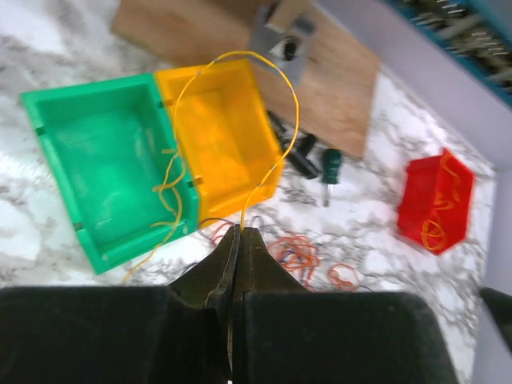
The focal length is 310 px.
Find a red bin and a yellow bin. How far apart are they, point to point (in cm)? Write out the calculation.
Red bin: at (426, 218), depth ≈ 56.4 cm
Yellow bin: at (230, 147), depth ≈ 44.6 cm
Difference in the image plane ≈ 36.1 cm
Depth difference = 56.4 − 44.6 = 11.8 cm
Distance = √(difference in the image plane² + depth difference²) = √(36.1² + 11.8²) = 38.0 cm
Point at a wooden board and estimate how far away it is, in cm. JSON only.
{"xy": [187, 32], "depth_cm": 41.9}
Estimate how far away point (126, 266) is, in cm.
36.9
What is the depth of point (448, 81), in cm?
63.4
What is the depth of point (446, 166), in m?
0.603
